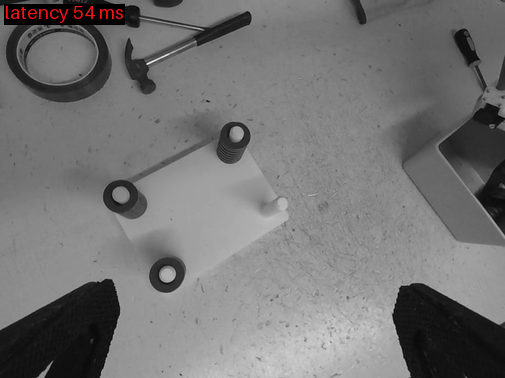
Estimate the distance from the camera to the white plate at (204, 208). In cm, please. about 33.2cm
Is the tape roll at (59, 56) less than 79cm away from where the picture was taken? yep
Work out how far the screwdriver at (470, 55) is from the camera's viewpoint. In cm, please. about 46.1cm
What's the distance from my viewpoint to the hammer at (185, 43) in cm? about 37.2cm
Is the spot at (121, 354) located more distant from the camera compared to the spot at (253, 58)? nope
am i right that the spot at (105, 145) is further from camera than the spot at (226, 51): nope
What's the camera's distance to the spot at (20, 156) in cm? about 31.8cm
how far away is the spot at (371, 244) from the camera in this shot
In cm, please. about 37.7cm
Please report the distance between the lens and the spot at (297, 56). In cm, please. about 41.1cm
